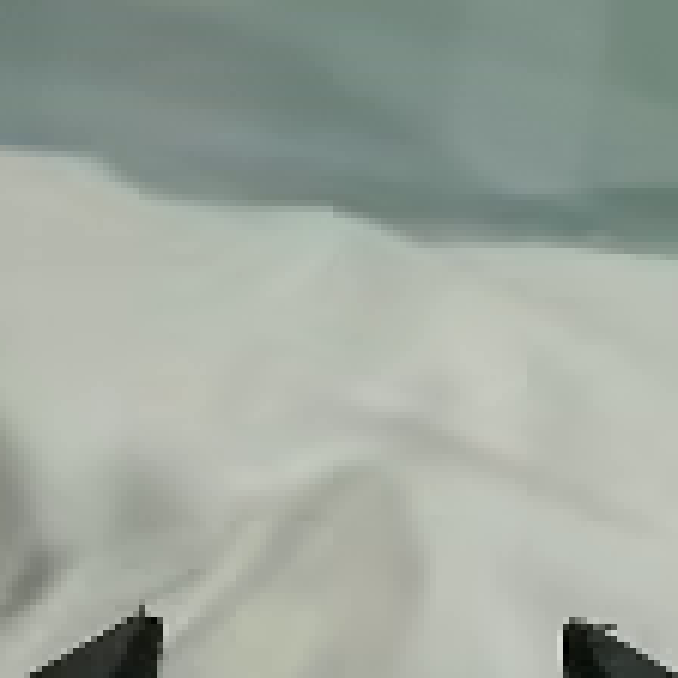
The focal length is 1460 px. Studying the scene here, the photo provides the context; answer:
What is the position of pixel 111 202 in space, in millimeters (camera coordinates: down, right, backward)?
(-20, -34, -222)

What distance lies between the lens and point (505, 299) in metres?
0.287

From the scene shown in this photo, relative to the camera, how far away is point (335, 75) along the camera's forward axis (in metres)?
0.243

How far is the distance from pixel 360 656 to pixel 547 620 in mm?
57

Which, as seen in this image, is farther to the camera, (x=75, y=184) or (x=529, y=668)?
(x=529, y=668)

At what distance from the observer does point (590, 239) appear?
0.299m

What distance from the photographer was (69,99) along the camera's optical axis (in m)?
0.212

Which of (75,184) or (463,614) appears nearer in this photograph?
(75,184)

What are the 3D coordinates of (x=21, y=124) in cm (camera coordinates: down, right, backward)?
(-3.0, -4.5, -20.9)

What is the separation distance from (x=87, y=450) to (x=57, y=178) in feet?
0.147

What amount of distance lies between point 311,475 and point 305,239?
4.6 cm

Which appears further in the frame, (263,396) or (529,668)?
(529,668)

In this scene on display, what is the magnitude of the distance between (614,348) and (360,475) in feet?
0.238

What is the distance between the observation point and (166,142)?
0.739 feet

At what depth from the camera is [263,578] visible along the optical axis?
26.7cm

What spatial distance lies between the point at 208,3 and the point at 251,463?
3.13 inches

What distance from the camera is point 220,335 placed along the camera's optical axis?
0.798 ft

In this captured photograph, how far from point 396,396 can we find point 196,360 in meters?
0.049

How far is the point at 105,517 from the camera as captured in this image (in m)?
0.239

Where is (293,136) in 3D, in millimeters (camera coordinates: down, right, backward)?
(-33, -7, -241)

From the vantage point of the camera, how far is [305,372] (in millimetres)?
258
